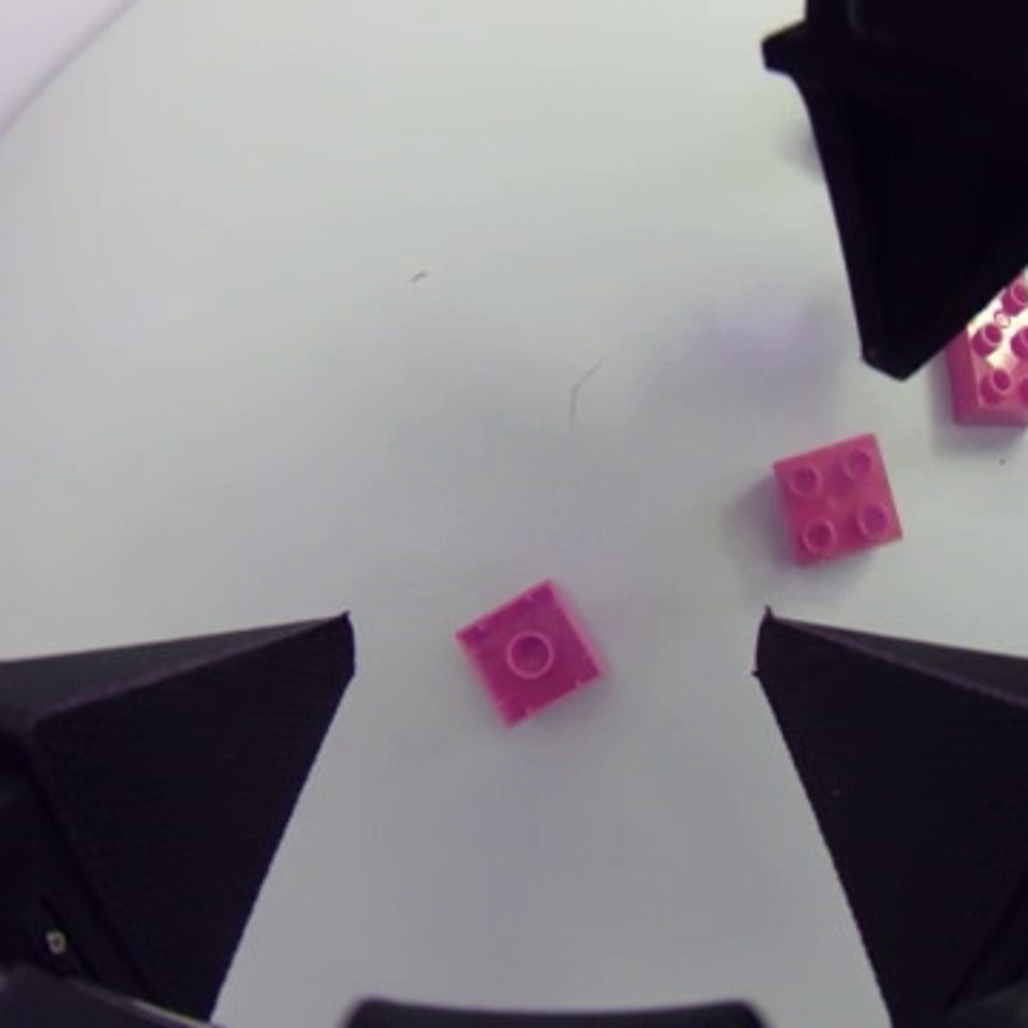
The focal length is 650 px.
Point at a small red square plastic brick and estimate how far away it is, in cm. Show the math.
Pixel: (526, 643)
Edge pixels: (479, 679), (577, 625)
Apparent size = sqrt((577 - 479)**2 + (679 - 625)**2) = 112 px
True size ~ 3.2 cm
Distance from the camera = focal length * true size / apparent size = 650 * 3.2 / 112 = 18.6 cm
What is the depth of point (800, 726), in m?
0.09
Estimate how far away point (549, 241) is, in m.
0.23
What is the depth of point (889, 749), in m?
0.07
